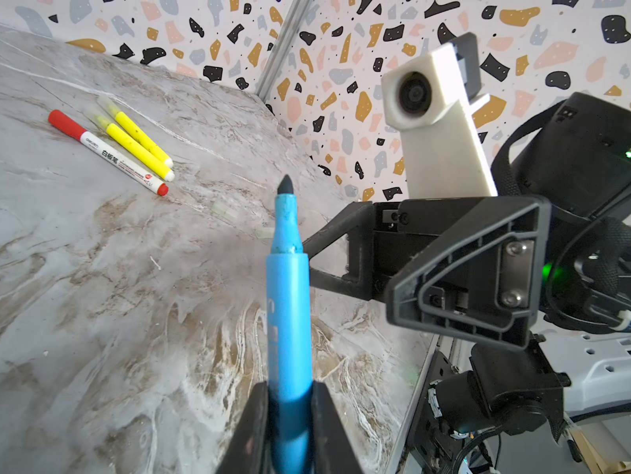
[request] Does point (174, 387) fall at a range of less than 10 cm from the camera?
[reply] No.
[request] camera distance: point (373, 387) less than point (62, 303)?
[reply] No.
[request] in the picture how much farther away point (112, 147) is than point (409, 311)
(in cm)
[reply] Point (112, 147) is 22.2 cm farther back.
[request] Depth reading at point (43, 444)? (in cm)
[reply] Approximately 14.9 cm.
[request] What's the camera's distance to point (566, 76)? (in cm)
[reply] Approximately 50.8 cm.
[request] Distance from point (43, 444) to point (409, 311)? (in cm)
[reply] 23.2 cm or so.
